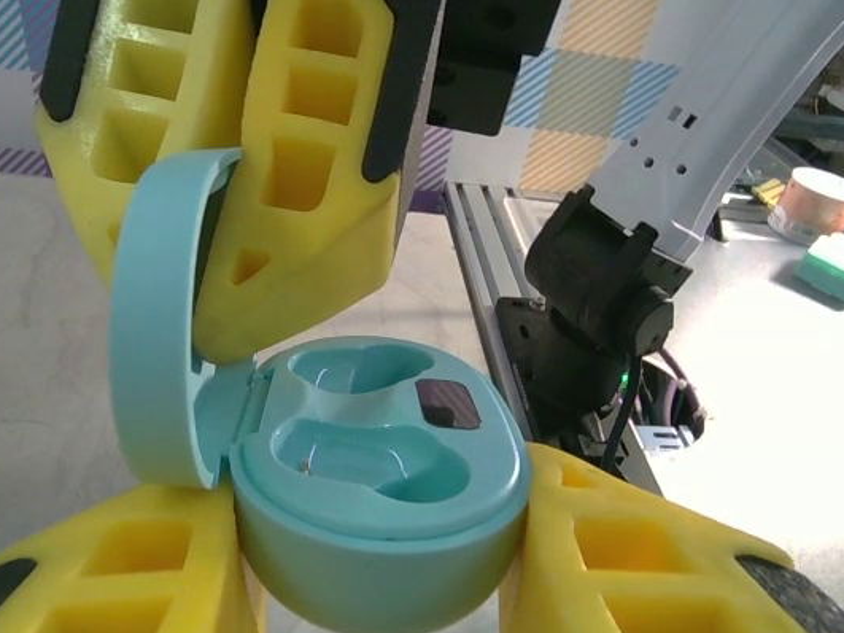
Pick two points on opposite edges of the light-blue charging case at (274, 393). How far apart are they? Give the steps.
Actual span ≈ 5.8 cm
Opposite edges: (118, 250), (492, 591)
Span in the image = √((492 − 118)² + (591 − 250)²) = 506 px
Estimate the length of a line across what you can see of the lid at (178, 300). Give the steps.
Actual span ≈ 3.7 cm
Opposite edges: (171, 158), (188, 485)
Span in the image = √((188 − 171)² + (485 − 158)²) = 327 px
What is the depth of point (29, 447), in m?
0.36
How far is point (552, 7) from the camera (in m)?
0.13
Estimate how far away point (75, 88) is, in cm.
9.2
